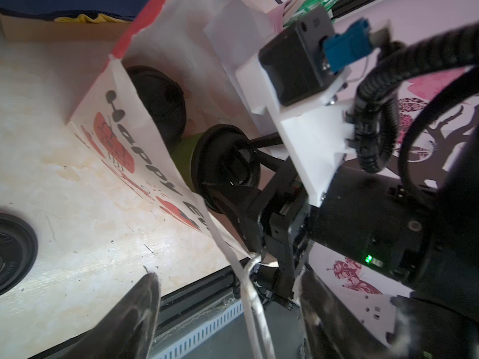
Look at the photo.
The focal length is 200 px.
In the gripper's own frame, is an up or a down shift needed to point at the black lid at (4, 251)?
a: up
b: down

b

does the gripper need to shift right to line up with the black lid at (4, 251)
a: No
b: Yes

a

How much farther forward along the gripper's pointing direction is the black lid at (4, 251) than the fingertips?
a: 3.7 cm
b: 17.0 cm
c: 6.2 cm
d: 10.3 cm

d

